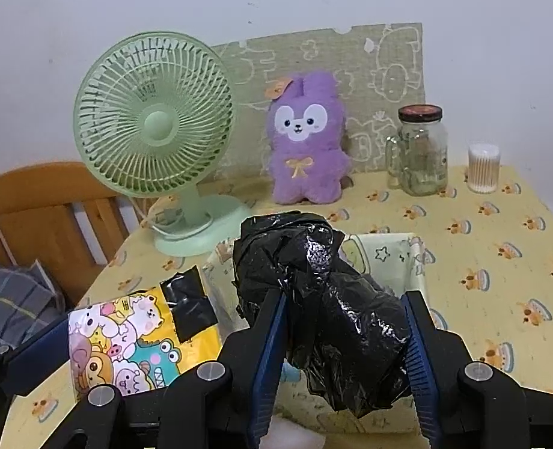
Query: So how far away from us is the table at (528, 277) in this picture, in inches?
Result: about 13.9 inches
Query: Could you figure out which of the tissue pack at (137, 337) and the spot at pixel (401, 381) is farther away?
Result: the tissue pack at (137, 337)
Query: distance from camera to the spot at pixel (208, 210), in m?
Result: about 0.623 meters
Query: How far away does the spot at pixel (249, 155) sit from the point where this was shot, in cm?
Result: about 72.1 centimeters
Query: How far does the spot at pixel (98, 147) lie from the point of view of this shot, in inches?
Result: about 16.5 inches
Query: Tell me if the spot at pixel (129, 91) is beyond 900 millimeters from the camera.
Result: no
